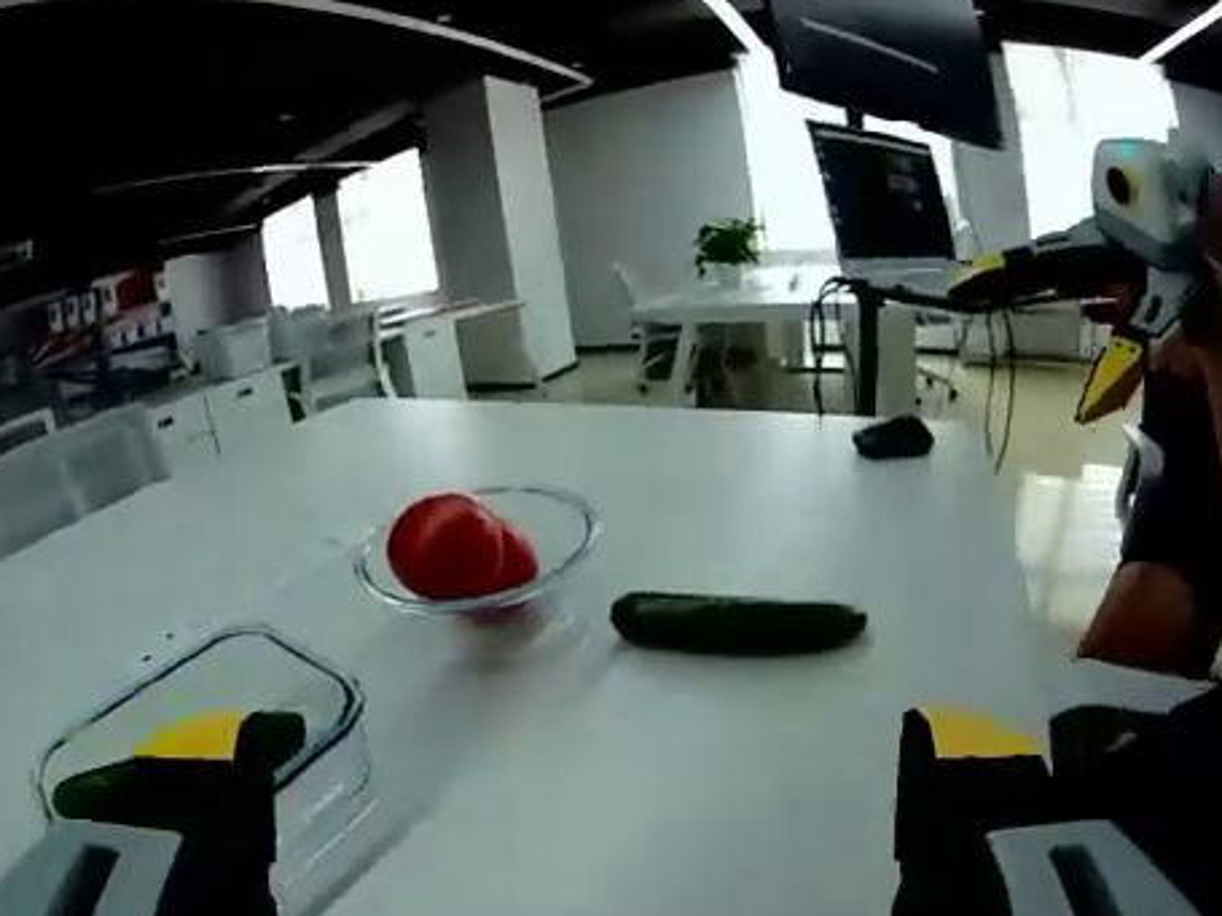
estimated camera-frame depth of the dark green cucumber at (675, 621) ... 12.7 in.
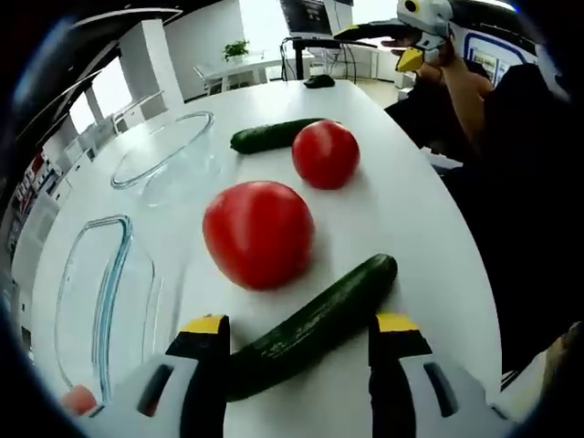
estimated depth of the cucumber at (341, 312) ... 3.8 in.
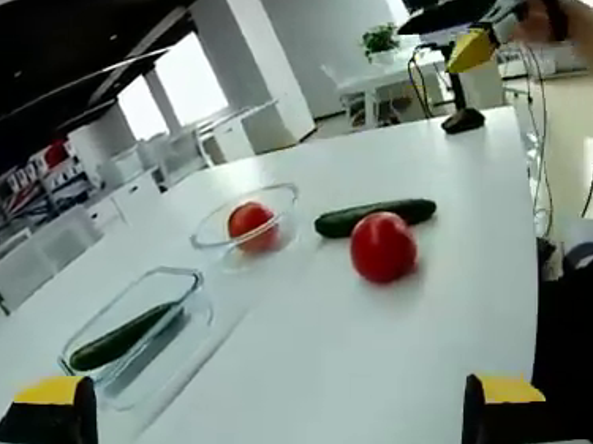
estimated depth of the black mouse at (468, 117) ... 22.1 in.
